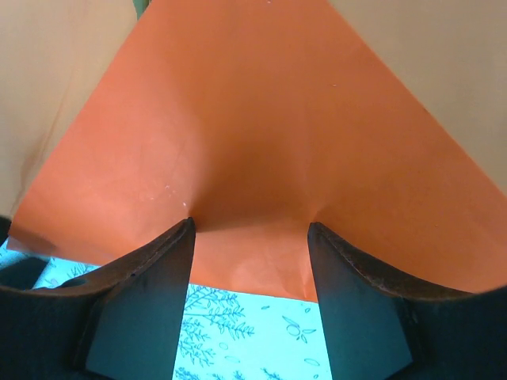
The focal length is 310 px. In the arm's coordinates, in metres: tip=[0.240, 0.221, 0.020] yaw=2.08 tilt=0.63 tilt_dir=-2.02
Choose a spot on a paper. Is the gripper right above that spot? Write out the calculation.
Paper: pixel (257, 123)
Where the gripper would land: (258, 221)
Error right in the image ~ 0.000 m
Error up in the image ~ 0.048 m
Image right, in the arm's axes = (cos(yaw), sin(yaw)) = (cos(2.08), sin(2.08)) = (-0.487, 0.873)
Image up, in the arm's axes = (-sin(yaw), cos(yaw)) = (-0.873, -0.487)
Move = error right * image right + error up * image up = 0.000 * (-0.487, 0.873) + 0.048 * (-0.873, -0.487) = (-0.042, -0.023) m
New position = tip + move = (0.240, 0.221) + (-0.042, -0.023) = (0.198, 0.198) m
Distance to move = sqrt((-0.042)**2 + (-0.023)**2) = 0.048 m
Lined up (within 0.02 m)? 0.048 >= 0.02, so no
